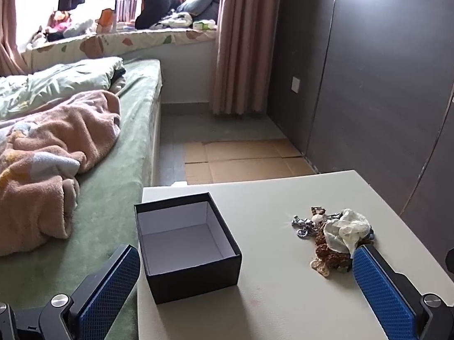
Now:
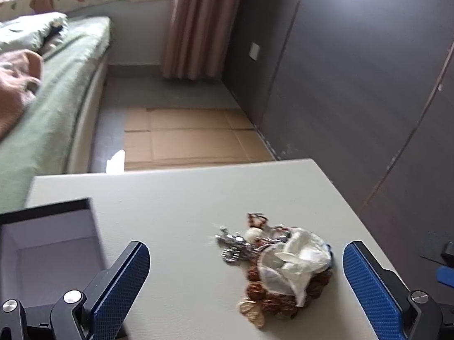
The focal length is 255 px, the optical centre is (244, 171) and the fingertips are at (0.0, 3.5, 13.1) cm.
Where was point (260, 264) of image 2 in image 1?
[324, 231]
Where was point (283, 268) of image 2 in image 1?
[339, 232]
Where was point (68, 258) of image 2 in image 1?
[186, 239]
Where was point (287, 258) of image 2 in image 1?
[342, 225]
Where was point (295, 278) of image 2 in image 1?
[347, 240]
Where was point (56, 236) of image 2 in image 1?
[176, 224]
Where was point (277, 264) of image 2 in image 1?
[335, 230]
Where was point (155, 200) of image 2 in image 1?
[243, 201]
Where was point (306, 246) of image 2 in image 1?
[353, 219]
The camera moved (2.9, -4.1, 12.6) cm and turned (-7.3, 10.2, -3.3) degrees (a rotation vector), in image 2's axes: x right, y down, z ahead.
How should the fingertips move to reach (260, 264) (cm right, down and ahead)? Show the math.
In image 1: (324, 231)
Lens distortion: small
Corrected for the turn = (324, 231) rotated by (7.3, -10.2, 3.3) degrees = (273, 199)
Parallax in y = 199 - 264 = -65 px
Pixels from centre = 199 - 171 = 28 px
Depth = (focal length * move down - pixels from centre * move ahead) / parallax = (255 * (-4.1) - 28 * 12.6) / (-65) = (-1045.5 - 352.8) / (-65) = -1398.3 / (-65) = 21.5 cm
Right of the camera ≈ 1.4 cm
Down from the camera ≈ 8.3 cm
From the fingertips = (right, down, depth) - fingertips = (1.4, 8.3, 21.5) - (0.0, 3.5, 13.1) = (1.4, 4.8, 8.4) cm
Is that point where the fingertips would close? no
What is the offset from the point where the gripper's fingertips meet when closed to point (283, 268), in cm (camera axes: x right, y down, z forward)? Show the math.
In image 1: (339, 232)
Lens distortion: small
Corrected for the turn = (339, 232) rotated by (7.3, -10.2, 3.3) degrees = (286, 200)
Parallax in y = 200 - 268 = -68 px
Pixels from centre = 200 - 171 = 29 px
Depth = (focal length * move down - pixels from centre * move ahead) / parallax = (255 * (-4.1) - 29 * 12.6) / (-68) = (-1045.5 - 365.4) / (-68) = -1410.9 / (-68) = 20.7 cm
Right of the camera ≈ 3.4 cm
Down from the camera ≈ 8.4 cm
From the fingertips = (right, down, depth) - fingertips = (3.4, 8.4, 20.7) - (0.0, 3.5, 13.1) = (3.4, 4.9, 7.6) cm
Is that point where the fingertips would close? no
